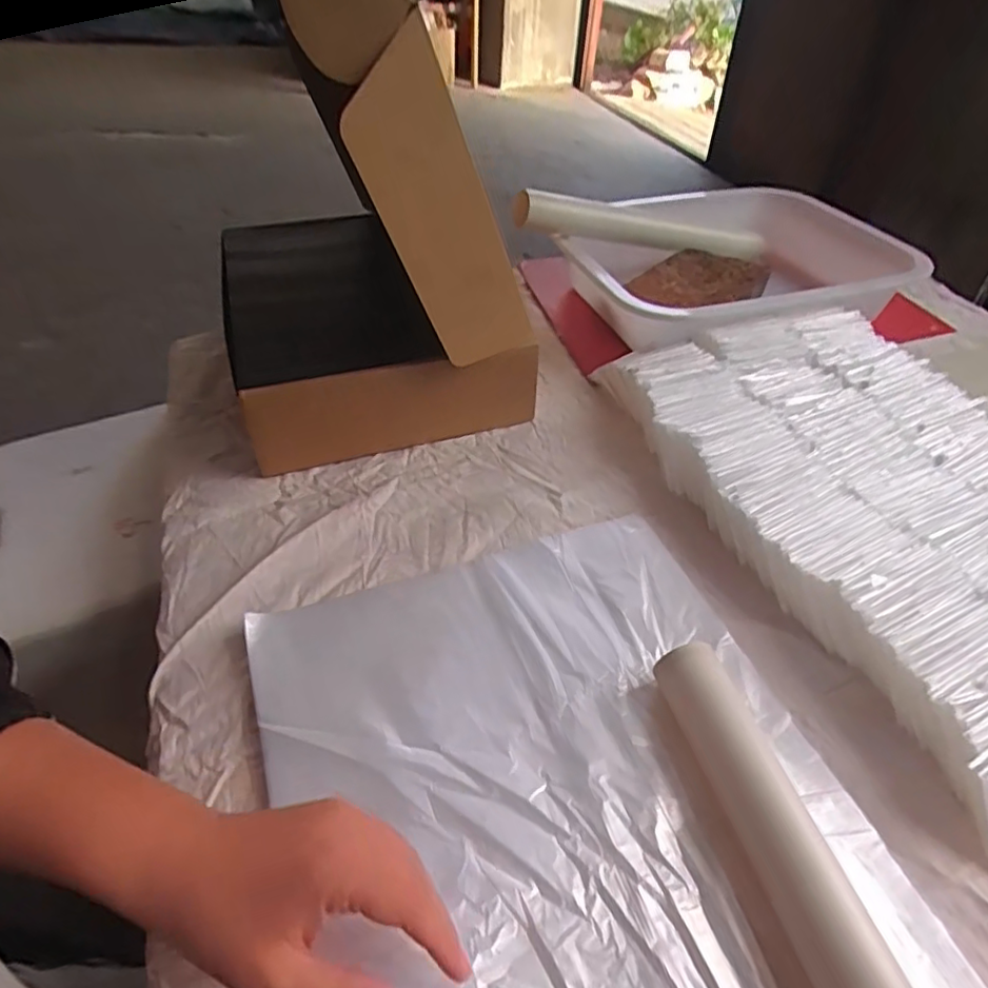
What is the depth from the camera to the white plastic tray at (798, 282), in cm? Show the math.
Edge pixels: (574, 289), (901, 240)
True size across the line of sight ≈ 39.3 cm
Size in pixels = √((901 − 574)² + (289 − 240)²) = 331 px
Focal length ≈ 640 px
Depth = focal length × true size / size in pixels = 640 × 39.3 / 331 = 76.0 cm
